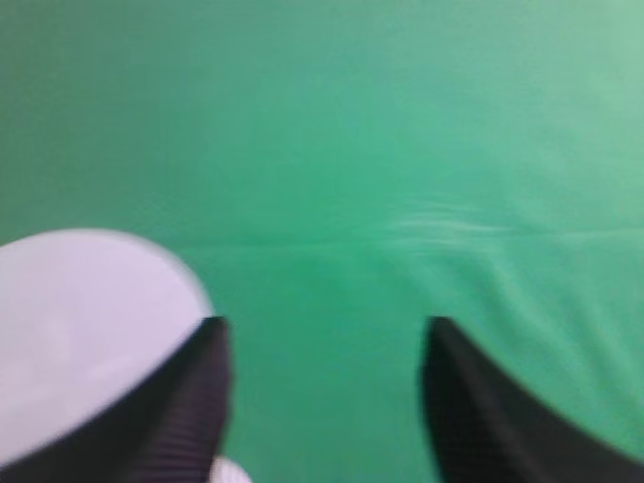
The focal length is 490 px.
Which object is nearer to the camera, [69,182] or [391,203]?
[69,182]

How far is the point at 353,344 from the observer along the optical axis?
261mm

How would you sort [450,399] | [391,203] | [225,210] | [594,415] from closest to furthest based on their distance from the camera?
[450,399] → [225,210] → [391,203] → [594,415]

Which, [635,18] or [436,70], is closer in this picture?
[436,70]

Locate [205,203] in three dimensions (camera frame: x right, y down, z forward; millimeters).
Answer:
(-55, -9, 232)

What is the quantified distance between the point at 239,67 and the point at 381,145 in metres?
0.08

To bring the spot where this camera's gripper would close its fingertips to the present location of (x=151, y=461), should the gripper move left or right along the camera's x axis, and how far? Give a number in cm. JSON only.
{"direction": "left", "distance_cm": 2.4}

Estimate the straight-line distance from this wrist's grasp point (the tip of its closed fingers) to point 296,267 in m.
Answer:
0.13

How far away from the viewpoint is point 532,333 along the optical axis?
0.30m

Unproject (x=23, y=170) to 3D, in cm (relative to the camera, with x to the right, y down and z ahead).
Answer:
(-12.3, -2.2, 20.5)

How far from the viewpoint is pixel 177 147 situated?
22.7cm

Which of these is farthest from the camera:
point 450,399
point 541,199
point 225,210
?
point 541,199

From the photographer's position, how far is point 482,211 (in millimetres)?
288

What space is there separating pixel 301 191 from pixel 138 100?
0.280 ft

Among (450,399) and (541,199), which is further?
(541,199)

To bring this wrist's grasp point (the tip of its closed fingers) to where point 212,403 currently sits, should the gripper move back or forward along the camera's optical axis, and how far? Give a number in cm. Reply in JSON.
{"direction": "back", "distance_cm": 2.3}

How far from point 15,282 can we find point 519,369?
0.27 meters

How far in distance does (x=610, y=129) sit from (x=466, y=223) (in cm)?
12.3

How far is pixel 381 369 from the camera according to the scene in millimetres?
267

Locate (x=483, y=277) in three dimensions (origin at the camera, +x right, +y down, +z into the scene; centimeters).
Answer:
(9.4, 3.1, 28.9)

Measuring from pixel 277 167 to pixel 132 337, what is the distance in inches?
4.00

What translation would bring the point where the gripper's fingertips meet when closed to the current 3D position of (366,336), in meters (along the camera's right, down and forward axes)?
(0.021, 0.028, 0.143)

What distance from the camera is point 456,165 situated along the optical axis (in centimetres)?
28.0

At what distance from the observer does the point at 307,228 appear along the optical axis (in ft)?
0.82

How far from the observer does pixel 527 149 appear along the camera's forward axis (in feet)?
0.98

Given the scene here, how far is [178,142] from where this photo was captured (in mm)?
227
